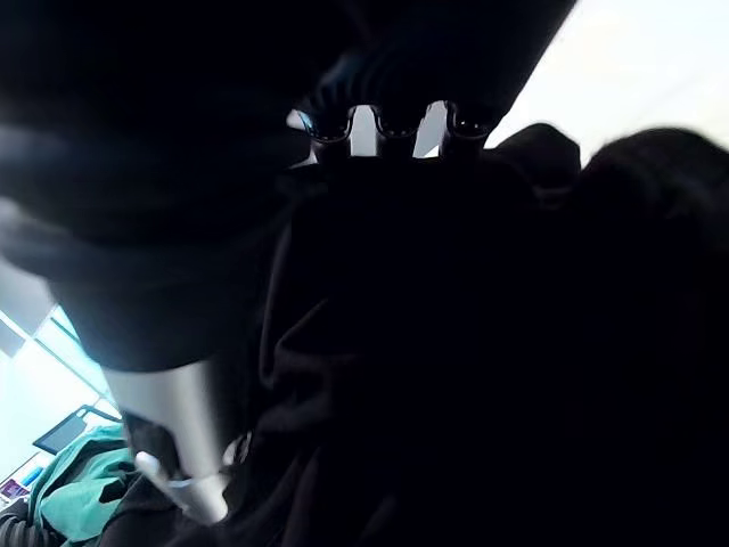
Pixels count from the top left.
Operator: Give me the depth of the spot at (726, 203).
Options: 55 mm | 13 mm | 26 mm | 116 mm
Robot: 116 mm
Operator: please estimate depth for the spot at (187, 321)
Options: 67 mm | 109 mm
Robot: 67 mm
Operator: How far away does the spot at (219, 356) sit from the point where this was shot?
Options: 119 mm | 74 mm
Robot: 74 mm
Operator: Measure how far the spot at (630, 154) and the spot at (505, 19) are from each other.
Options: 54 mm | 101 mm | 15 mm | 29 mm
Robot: 101 mm
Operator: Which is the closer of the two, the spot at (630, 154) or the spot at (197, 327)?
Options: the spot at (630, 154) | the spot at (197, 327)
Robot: the spot at (197, 327)
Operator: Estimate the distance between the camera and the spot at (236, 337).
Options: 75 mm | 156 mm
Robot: 75 mm
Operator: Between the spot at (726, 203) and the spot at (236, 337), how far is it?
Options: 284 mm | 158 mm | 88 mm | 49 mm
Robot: 158 mm
